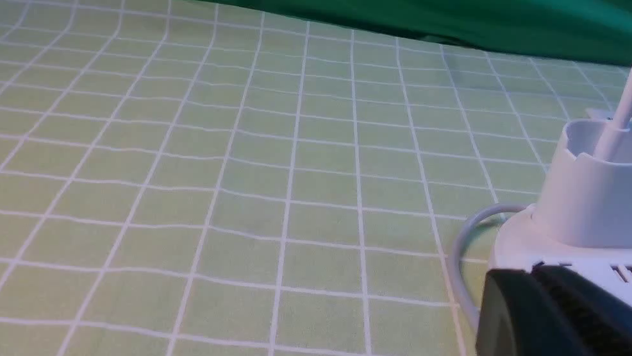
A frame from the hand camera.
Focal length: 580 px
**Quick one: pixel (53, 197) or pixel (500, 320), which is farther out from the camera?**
Pixel (53, 197).

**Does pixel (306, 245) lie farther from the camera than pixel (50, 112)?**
No.

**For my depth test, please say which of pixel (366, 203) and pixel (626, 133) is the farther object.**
Pixel (366, 203).

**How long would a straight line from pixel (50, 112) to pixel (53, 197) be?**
~10.9 centimeters.

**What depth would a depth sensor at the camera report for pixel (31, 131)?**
~42.7 centimeters.

